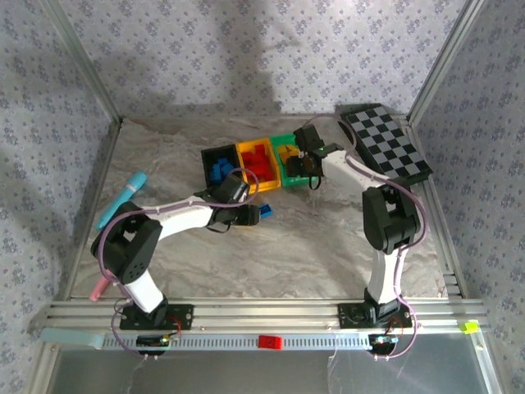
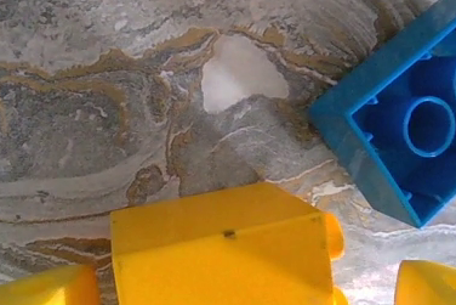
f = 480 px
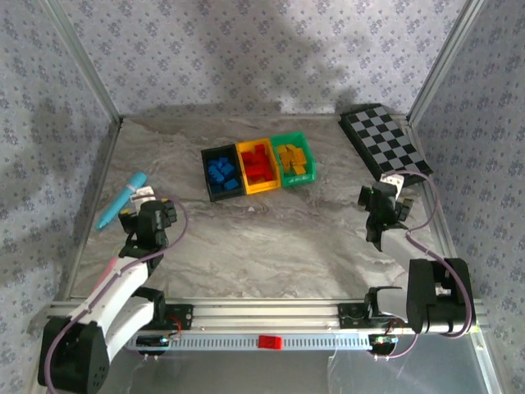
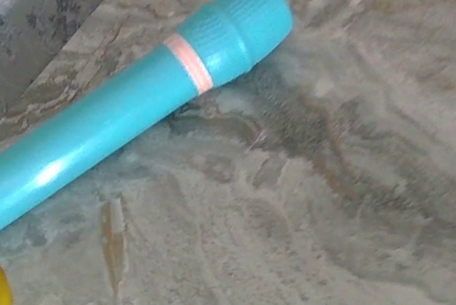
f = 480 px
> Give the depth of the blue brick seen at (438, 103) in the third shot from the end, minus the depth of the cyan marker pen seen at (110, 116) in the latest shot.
-146 mm.
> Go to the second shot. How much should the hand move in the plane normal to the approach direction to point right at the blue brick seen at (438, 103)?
Right 42 mm and up 28 mm.
